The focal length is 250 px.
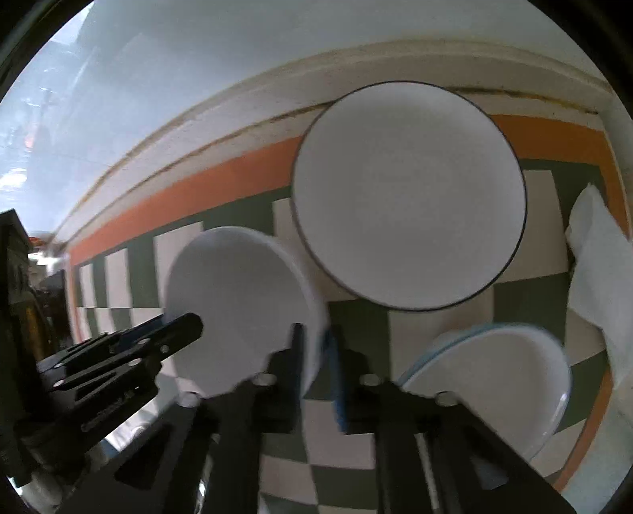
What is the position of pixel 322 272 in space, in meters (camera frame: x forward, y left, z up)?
(0.170, -0.004, -0.011)

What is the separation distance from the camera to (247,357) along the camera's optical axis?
16.2 cm

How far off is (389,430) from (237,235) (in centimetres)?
12.2

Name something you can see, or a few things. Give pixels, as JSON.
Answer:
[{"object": "folded white paper napkin", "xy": [601, 269]}]

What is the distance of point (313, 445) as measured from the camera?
0.565ft

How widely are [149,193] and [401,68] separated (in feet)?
0.88

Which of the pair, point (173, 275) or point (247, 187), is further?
point (247, 187)

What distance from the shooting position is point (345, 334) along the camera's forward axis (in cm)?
16.5

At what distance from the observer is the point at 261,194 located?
18.3 cm

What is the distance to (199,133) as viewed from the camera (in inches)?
6.56

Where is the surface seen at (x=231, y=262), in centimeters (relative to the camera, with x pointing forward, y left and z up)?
(15.3, 5.5, -0.3)

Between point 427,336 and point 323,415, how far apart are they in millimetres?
104

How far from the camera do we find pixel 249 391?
0.07m

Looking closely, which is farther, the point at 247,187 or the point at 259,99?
the point at 247,187

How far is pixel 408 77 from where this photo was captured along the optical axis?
125 millimetres

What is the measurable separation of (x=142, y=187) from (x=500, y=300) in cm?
35.1

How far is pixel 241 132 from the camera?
176 millimetres

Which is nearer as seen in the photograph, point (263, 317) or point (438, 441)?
point (438, 441)
